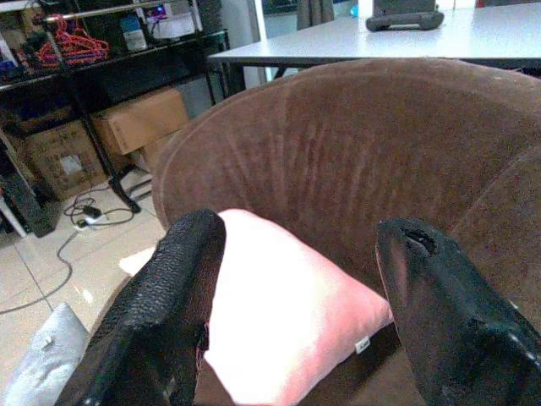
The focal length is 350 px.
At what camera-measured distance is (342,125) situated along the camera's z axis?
611mm

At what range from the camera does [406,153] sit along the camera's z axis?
0.515 metres

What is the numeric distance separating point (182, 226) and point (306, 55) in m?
0.816

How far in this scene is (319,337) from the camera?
43.8cm

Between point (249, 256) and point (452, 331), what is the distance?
497mm

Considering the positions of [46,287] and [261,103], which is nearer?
[261,103]

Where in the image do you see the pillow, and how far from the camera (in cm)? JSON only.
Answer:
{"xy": [287, 317], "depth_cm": 45.1}

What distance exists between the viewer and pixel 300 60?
2.686 ft

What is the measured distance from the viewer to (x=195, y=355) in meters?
0.072

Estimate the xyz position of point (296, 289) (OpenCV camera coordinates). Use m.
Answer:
(0.034, 0.125, 0.489)

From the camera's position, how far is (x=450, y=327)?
65 millimetres

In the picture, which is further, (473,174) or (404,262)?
(473,174)

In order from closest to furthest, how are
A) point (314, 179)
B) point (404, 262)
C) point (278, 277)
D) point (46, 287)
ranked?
point (404, 262)
point (278, 277)
point (314, 179)
point (46, 287)

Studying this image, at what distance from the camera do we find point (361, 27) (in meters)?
1.098

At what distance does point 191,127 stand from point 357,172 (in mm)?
387

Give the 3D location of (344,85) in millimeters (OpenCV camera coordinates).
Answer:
(132, -213, 626)

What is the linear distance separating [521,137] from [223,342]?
17.10 inches

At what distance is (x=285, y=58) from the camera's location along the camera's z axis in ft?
2.794
